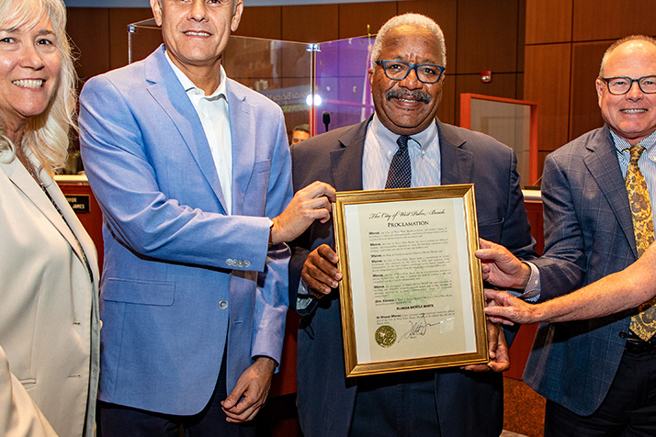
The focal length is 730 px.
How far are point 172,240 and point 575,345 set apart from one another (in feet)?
3.99

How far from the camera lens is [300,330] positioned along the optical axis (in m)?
1.97

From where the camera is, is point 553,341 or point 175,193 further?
point 553,341

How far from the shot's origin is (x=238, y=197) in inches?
73.2

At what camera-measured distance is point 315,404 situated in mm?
1904

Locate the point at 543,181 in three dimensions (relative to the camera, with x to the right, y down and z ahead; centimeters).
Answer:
(69, -12, 230)

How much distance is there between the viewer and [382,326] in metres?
1.74

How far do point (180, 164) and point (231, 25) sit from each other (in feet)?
1.38

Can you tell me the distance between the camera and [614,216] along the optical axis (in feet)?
6.86

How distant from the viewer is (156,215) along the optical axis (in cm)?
169

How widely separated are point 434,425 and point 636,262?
721mm

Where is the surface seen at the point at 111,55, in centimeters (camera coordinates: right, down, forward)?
(-335, -253, 1198)

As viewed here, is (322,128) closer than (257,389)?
No

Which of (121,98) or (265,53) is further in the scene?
(265,53)

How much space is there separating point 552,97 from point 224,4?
7334mm

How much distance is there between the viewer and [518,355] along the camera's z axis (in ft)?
14.1

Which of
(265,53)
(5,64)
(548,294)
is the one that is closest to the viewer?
(5,64)

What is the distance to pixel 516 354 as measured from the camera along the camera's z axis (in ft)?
14.1

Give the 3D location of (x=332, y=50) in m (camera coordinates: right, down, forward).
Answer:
(0.06, -1.73, 7.73)

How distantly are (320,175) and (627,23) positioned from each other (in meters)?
7.13

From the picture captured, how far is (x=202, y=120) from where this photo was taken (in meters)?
1.93

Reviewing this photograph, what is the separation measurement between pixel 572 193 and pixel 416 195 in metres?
0.68

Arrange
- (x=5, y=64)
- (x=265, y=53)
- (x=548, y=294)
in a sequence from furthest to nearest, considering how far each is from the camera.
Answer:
1. (x=265, y=53)
2. (x=548, y=294)
3. (x=5, y=64)
